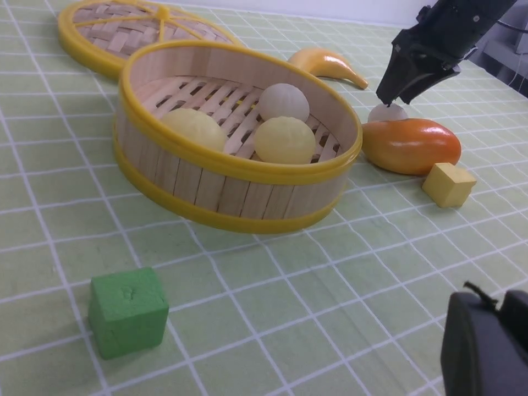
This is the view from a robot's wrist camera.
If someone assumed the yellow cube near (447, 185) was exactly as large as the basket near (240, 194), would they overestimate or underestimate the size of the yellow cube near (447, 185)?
overestimate

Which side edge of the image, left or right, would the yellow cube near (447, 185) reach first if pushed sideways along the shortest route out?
right

